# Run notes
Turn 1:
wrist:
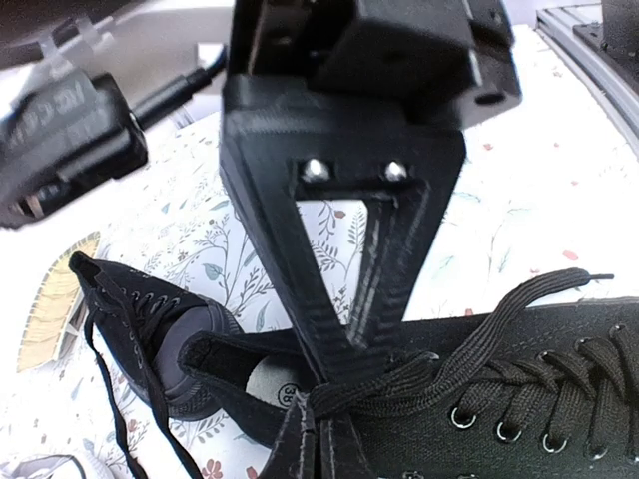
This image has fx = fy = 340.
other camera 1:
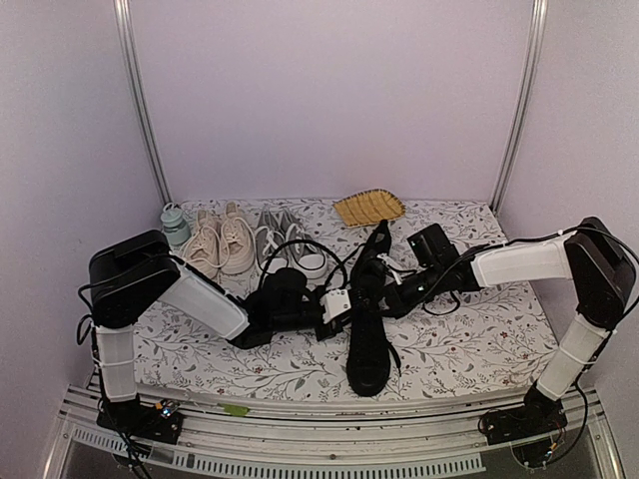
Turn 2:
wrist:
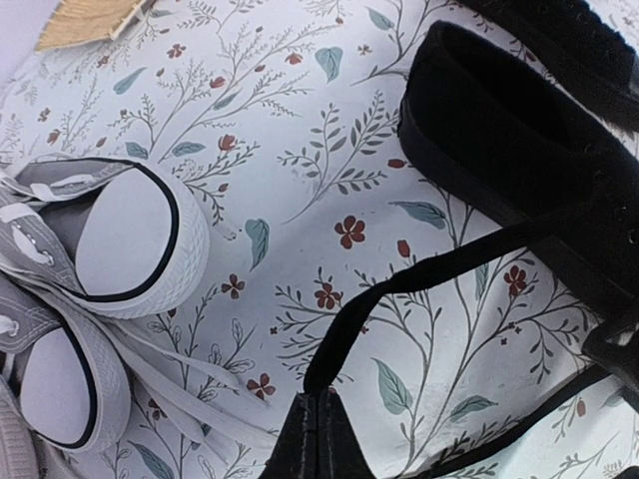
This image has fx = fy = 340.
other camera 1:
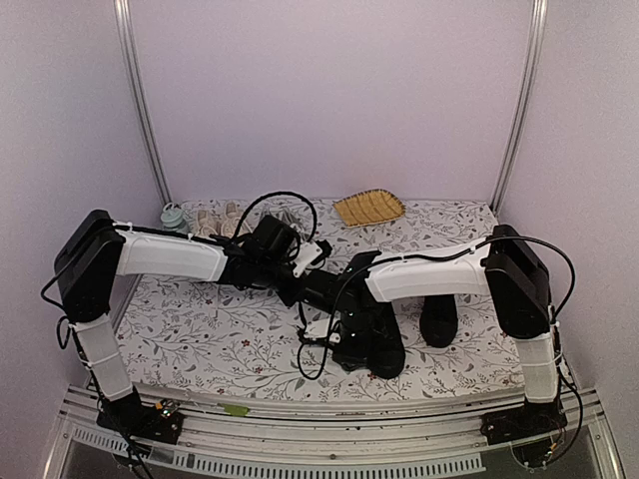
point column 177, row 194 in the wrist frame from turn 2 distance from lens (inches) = 6.0
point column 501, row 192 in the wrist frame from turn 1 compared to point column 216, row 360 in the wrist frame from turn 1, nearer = point column 216, row 360 in the wrist frame from turn 1
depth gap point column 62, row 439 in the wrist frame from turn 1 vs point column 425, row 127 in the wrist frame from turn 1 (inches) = 5.7
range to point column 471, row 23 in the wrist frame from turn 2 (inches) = 8.5
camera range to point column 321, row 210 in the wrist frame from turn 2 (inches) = 7.2
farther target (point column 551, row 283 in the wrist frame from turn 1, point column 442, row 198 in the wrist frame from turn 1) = point column 551, row 283 in the wrist frame from turn 1
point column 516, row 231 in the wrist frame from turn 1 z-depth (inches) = 7.2
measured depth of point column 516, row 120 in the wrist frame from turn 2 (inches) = 5.0
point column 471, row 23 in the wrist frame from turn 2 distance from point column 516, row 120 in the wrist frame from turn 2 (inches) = 5.9
